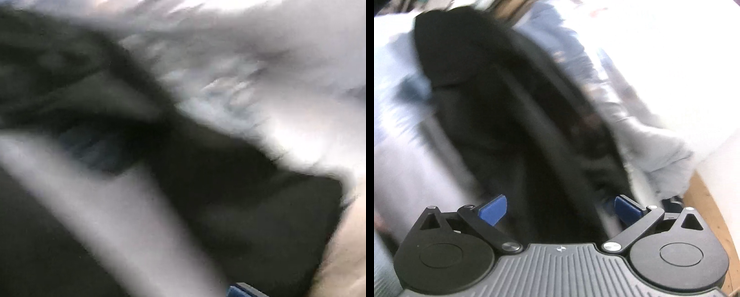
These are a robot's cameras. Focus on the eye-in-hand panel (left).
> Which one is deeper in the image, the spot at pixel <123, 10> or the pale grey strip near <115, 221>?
the spot at pixel <123, 10>
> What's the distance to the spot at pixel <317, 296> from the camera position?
27.3 centimeters
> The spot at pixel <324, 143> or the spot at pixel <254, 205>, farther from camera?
the spot at pixel <324, 143>
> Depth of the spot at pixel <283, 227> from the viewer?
36.3 centimeters
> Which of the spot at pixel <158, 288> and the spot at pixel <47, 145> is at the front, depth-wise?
the spot at pixel <158, 288>
